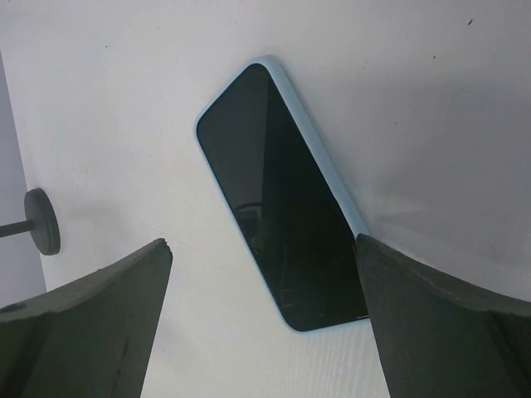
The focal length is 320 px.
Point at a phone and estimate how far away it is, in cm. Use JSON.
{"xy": [299, 221], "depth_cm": 17.4}
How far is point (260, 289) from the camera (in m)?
0.222
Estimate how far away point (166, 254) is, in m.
0.140
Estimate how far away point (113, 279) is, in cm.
9.4
